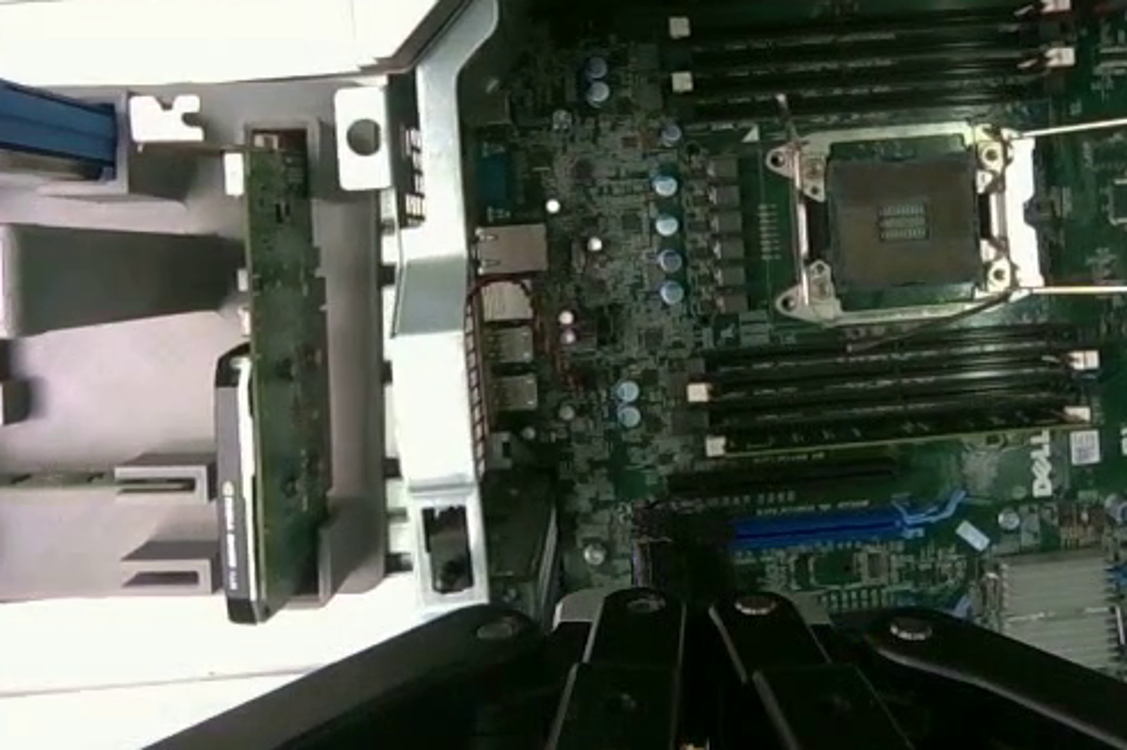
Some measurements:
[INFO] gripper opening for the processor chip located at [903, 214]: 5.6 centimetres
